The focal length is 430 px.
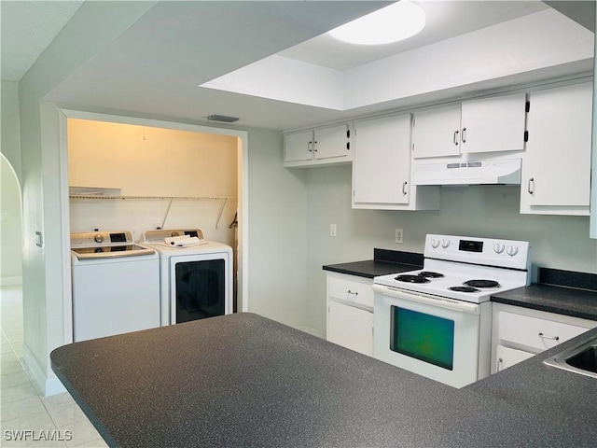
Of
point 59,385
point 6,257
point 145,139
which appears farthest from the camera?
point 6,257

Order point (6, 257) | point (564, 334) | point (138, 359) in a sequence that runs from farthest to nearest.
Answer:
1. point (6, 257)
2. point (564, 334)
3. point (138, 359)

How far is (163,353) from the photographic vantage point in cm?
140

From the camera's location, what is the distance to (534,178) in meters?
2.31

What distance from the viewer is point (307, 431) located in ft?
3.05

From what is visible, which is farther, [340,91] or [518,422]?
[340,91]

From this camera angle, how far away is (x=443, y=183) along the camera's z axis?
2.66 meters

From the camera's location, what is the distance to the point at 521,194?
2.38 meters

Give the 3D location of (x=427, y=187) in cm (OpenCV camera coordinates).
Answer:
(89, -25, 298)

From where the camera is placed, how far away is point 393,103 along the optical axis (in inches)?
110

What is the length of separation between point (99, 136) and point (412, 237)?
2870mm

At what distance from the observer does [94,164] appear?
386 centimetres

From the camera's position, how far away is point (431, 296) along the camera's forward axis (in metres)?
2.45

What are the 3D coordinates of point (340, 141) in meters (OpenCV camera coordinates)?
(0.34, -0.65, 3.42)

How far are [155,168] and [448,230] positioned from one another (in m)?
2.77

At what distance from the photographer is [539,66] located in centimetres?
206

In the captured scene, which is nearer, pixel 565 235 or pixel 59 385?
pixel 565 235

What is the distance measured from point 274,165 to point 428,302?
6.76 ft

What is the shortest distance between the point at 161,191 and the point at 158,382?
3.30 m

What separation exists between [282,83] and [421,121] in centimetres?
94

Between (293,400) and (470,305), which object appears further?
(470,305)

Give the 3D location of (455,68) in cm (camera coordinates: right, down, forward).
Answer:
(87, -86, 239)

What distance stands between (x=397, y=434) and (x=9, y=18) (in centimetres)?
249
